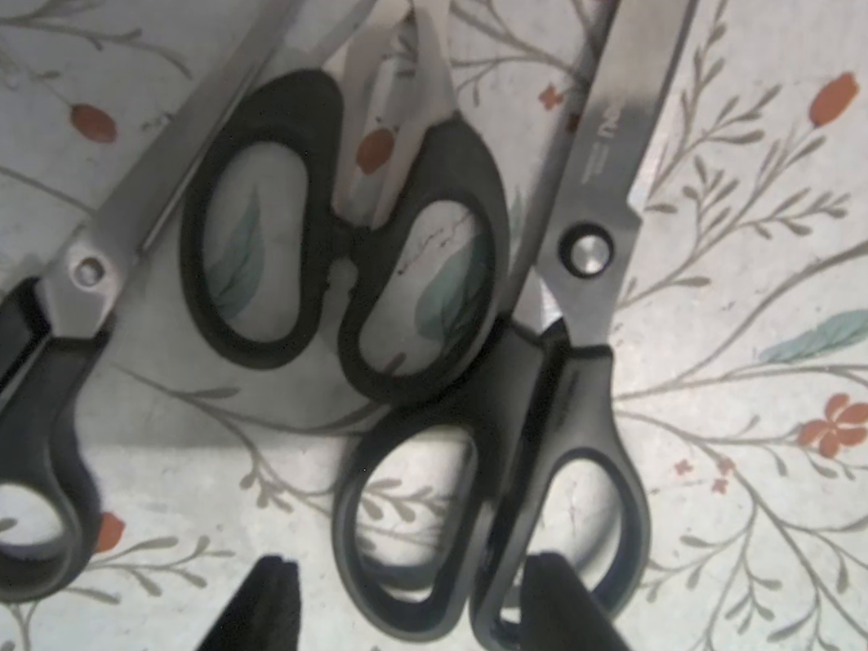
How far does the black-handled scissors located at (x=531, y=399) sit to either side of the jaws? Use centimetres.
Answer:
2.5 centimetres right
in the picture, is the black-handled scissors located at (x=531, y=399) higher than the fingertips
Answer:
yes
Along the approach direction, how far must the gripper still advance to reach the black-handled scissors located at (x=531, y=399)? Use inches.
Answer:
0.9 inches
